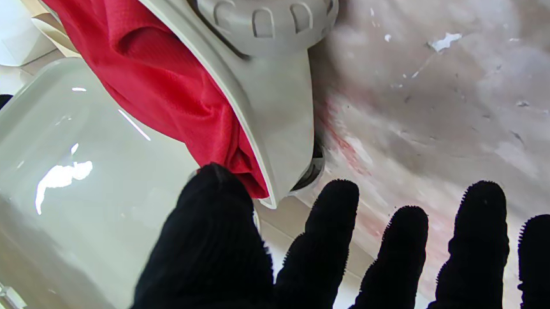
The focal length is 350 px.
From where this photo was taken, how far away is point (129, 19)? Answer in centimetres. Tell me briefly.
The camera is separated from point (129, 19) by 16.1 cm.
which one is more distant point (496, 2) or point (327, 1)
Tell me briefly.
Of the pair point (496, 2) and point (327, 1), the one farther out is point (327, 1).
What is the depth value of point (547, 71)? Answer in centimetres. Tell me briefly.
Point (547, 71) lies at roughly 10.5 cm from the camera.
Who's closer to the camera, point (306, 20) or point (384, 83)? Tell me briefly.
Measured from the camera, the closer of point (306, 20) and point (384, 83) is point (306, 20).
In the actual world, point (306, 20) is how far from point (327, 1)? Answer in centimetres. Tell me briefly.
The straight-line distance between point (306, 20) and point (327, 1) is 1.3 cm.
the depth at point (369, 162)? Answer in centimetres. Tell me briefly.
Point (369, 162) appears at a camera distance of 23.6 cm.
